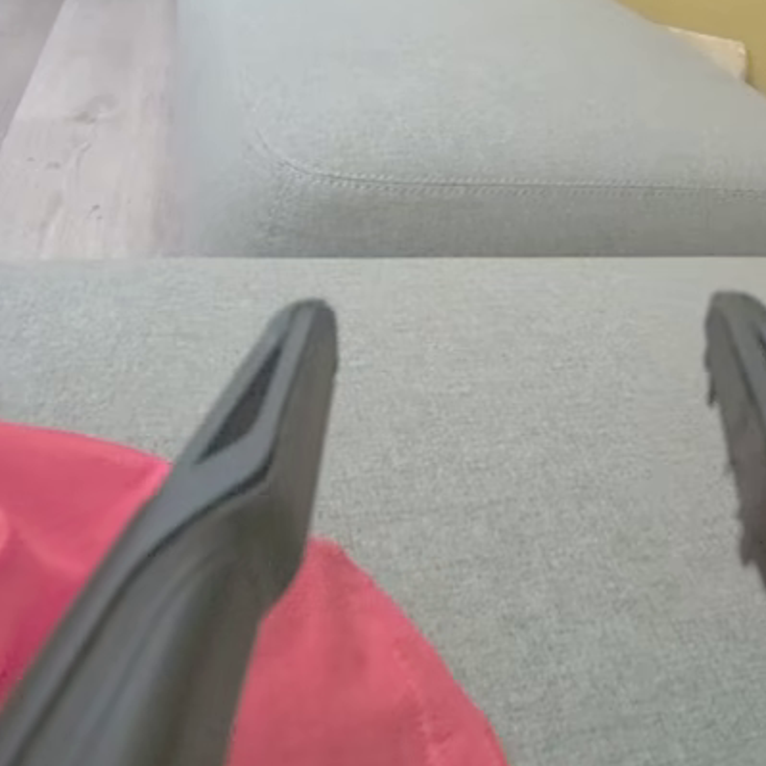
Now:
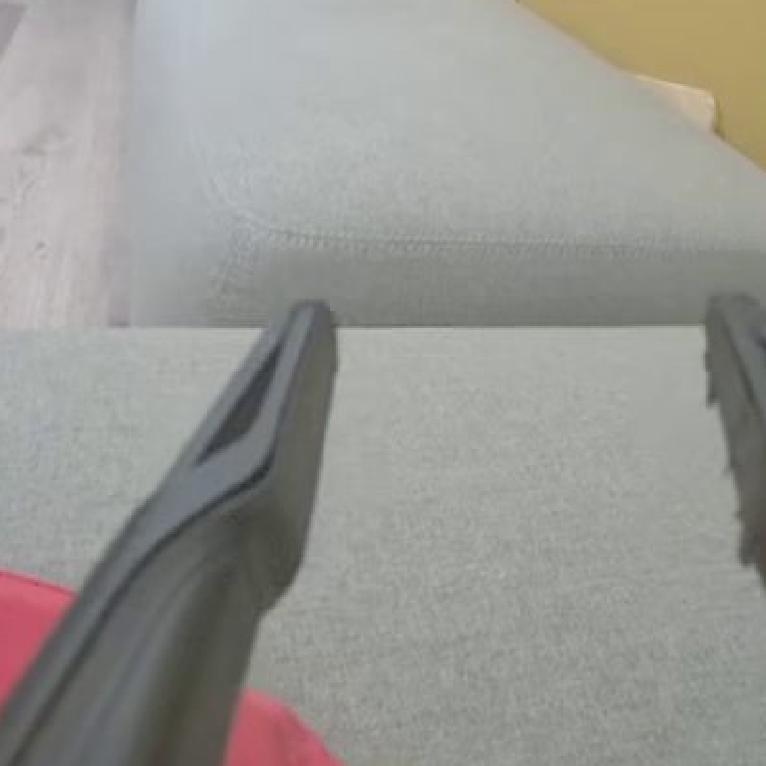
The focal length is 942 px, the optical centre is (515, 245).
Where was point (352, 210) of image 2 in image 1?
[390, 154]
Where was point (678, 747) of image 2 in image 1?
[686, 594]
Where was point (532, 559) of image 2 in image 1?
[557, 442]
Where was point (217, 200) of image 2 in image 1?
[263, 148]
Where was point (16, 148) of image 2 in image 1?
[68, 116]
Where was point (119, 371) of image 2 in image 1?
[180, 288]
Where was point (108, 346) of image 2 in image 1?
[169, 268]
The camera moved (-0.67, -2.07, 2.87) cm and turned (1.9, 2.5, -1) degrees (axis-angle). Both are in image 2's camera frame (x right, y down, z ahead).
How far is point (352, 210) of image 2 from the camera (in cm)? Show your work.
In image 1: (390, 154)
Lens distortion: small
Without the rotation = (390, 154) rotated by (-1.9, -2.5, 1) degrees = (350, 182)
Shift in y = 182 − 210 = -28 px
Pixels from centre = 182 − 245 = -63 px
Depth = (focal length × move down − pixels from centre × move ahead) ÷ shift = (942 × (-2.07) − (-63) × 2.87) ÷ (-28) = (-1949.94 − (-180.81)) ÷ (-28) = -1769.13 ÷ (-28) = 63.2 cm
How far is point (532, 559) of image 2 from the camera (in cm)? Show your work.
In image 1: (557, 442)
Lens distortion: small
Without the rotation = (557, 442) rotated by (-1.9, -2.5, 1) degrees = (512, 475)
Shift in y = 475 − 559 = -84 px
Pixels from centre = 475 − 245 = 230 px
Depth = (focal length × move down − pixels from centre × move ahead) ÷ shift = (942 × (-2.07) − 230 × 2.87) ÷ (-84) = (-1949.94 − 660.1) ÷ (-84) = -2610.04 ÷ (-84) = 31.1 cm
